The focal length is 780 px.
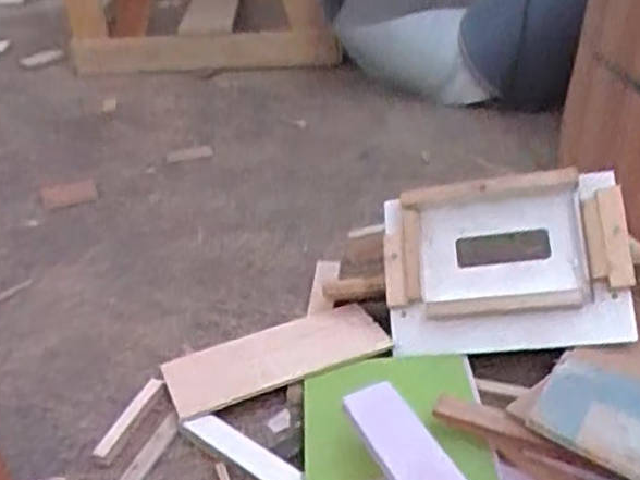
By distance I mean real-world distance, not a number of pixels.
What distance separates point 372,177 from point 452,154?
0.151 m

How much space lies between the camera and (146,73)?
177.0 cm

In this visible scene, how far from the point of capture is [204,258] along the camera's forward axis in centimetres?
114.2

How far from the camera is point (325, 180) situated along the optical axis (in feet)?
4.034

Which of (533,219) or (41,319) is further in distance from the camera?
(41,319)

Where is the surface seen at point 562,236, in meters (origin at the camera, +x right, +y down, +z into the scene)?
(0.268, -0.004, 0.855)

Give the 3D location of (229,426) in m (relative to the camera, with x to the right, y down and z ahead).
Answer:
(-0.096, 0.198, 0.828)

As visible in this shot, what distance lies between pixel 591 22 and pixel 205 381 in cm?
71.2

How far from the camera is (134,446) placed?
0.809 metres

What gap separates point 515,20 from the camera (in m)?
1.376

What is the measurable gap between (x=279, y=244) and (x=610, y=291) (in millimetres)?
458

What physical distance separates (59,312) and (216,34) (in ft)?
2.714

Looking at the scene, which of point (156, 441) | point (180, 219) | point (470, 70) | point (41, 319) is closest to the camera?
point (156, 441)

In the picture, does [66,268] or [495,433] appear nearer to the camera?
[495,433]

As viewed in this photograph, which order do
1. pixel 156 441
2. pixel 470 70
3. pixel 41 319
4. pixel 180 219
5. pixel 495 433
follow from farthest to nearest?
pixel 470 70, pixel 180 219, pixel 41 319, pixel 156 441, pixel 495 433

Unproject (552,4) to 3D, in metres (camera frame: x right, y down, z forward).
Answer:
(0.408, -0.413, 1.351)

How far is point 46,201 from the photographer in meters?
1.292

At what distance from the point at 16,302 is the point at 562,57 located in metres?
1.028

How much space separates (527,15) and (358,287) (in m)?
0.691

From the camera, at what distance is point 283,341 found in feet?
3.036

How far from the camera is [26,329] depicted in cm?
100.0

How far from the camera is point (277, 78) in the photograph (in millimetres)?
1726

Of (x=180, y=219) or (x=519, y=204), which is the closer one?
(x=519, y=204)
